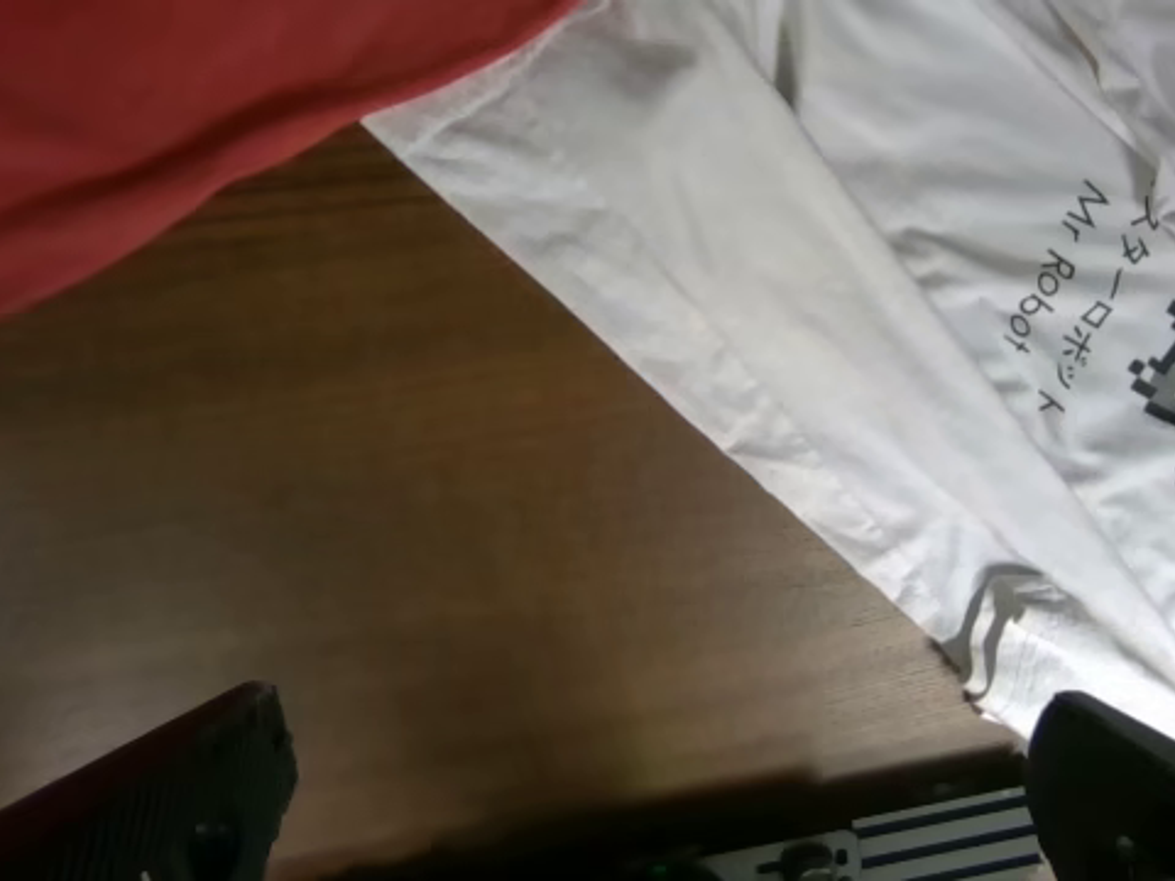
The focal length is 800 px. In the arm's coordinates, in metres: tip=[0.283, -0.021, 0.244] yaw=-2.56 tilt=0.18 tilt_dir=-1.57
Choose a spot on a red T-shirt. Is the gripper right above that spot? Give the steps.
Red T-shirt: at (82, 111)
Spot straight below the gripper: (601, 358)
Offset right in the picture: about -0.194 m
Offset up in the picture: about 0.098 m
Picture right, in the arm's axes = (cos(yaw), sin(yaw)) = (cos(-2.56), sin(-2.56)) = (-0.836, -0.549)
Picture up, in the arm's axes = (-sin(yaw), cos(yaw)) = (0.549, -0.836)
Move = offset right * picture right + offset up * picture up = -0.194 * (-0.836, -0.549) + 0.098 * (0.549, -0.836) = (0.216, 0.025) m
New position = tip + move = (0.283, -0.021) + (0.216, 0.025) = (0.499, 0.004) m
Distance to move = sqrt(0.216^2 + 0.025^2) = 0.217 m
Lined up (within 0.02 m)? 0.217 >= 0.02, so no
